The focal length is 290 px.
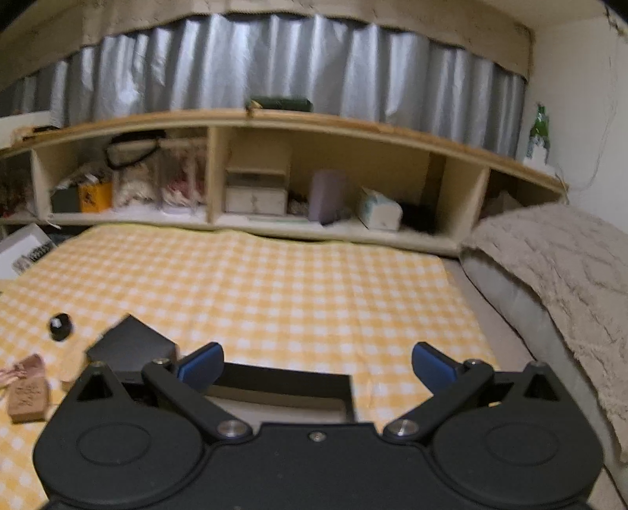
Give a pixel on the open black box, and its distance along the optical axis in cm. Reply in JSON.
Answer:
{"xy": [298, 387], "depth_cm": 32.1}

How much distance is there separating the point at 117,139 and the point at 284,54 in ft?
1.821

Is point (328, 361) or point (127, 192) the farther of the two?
point (127, 192)

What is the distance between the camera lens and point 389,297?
21.36 inches

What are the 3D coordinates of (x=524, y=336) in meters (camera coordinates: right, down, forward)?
(0.396, 0.117, 0.467)

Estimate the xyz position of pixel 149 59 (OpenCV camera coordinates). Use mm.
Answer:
(-518, -655, 599)

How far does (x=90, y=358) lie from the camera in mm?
270

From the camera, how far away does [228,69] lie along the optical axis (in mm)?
669

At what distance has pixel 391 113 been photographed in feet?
2.337

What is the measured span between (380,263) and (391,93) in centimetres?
49.3

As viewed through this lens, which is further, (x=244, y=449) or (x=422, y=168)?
(x=422, y=168)

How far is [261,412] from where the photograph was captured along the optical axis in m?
0.298

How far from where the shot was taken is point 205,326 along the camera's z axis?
0.423 metres

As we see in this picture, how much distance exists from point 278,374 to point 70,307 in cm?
40.1

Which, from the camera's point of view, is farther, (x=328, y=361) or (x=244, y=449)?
(x=328, y=361)

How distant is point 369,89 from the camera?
68.6cm

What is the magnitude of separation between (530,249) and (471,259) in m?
0.166

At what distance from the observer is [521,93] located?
0.722 metres
